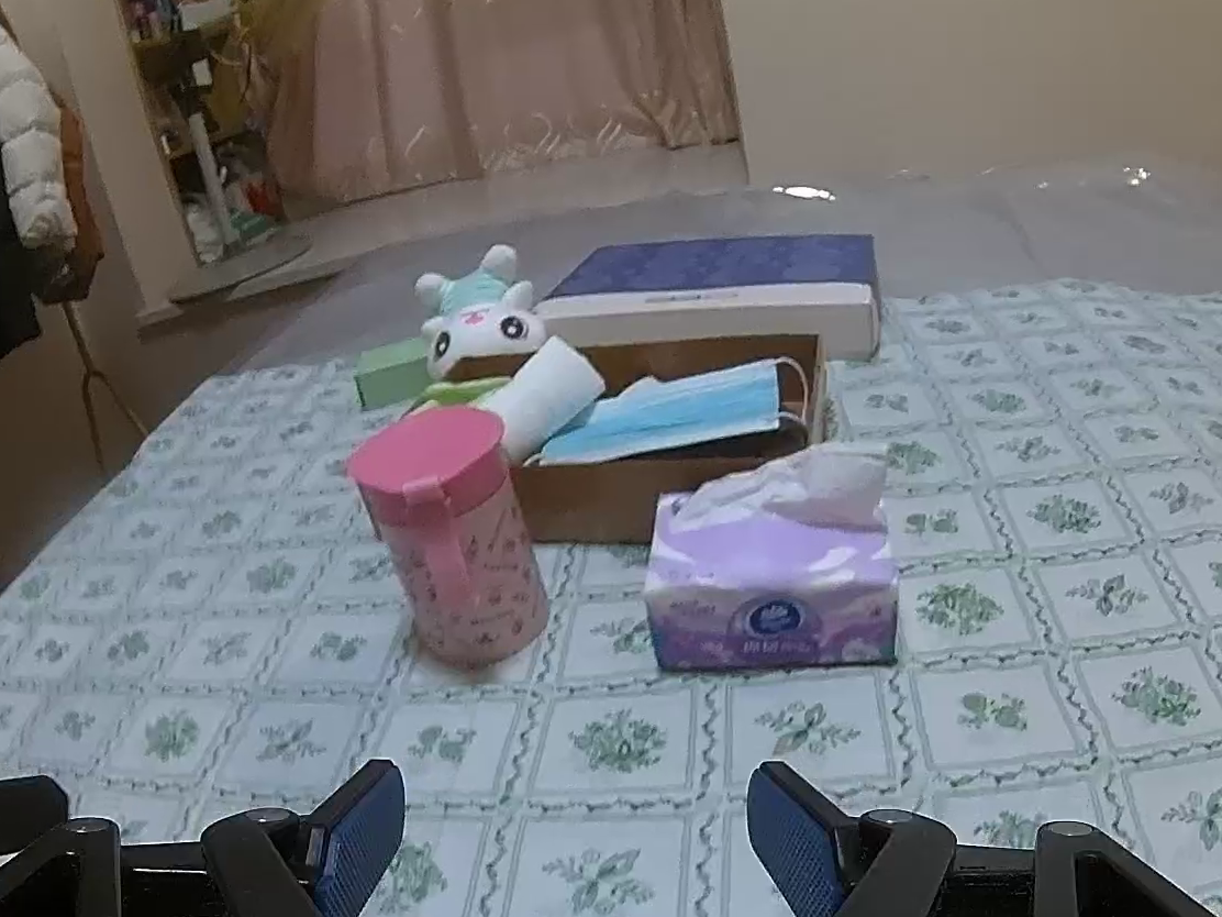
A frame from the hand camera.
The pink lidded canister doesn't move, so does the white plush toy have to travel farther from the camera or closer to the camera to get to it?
closer

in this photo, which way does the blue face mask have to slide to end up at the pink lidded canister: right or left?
left

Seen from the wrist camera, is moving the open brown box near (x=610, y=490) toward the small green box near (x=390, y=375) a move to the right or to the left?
left

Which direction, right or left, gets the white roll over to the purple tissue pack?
right

